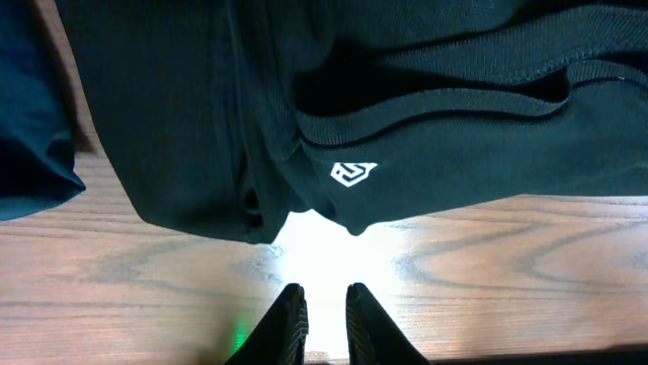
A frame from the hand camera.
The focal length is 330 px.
Can you see if the dark cloth at (x=38, y=180) is left of the fingertips? Yes.
What forward distance along the gripper's axis separates the fingertips from the dark cloth at (x=38, y=180)? No need to be exact. Tell me briefly. Approx. 5 cm.
